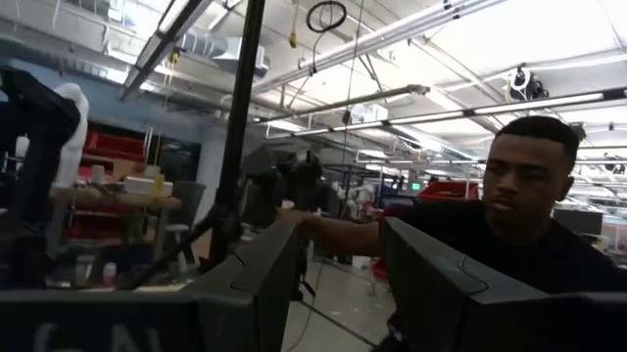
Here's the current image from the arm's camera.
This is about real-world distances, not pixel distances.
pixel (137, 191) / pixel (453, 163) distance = 4.43 meters.
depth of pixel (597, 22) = 2.59 meters.
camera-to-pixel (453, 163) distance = 4.96 meters.
